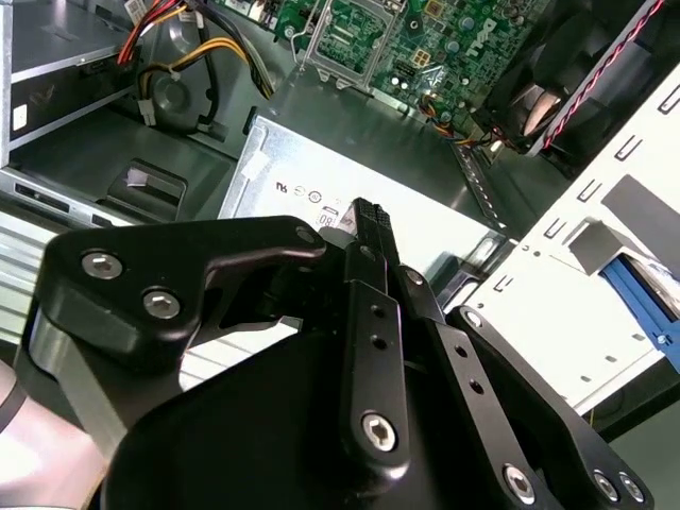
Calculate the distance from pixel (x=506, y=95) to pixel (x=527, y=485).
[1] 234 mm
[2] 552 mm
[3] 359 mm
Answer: [1] 234 mm
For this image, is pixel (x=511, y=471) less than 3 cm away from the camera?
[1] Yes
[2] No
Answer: [2] No
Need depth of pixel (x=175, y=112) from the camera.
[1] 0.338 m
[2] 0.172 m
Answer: [1] 0.338 m
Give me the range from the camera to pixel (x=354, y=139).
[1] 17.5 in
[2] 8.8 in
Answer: [2] 8.8 in
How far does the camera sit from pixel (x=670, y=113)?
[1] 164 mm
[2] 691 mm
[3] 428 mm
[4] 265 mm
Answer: [1] 164 mm
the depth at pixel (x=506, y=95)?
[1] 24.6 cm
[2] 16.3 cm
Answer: [1] 24.6 cm
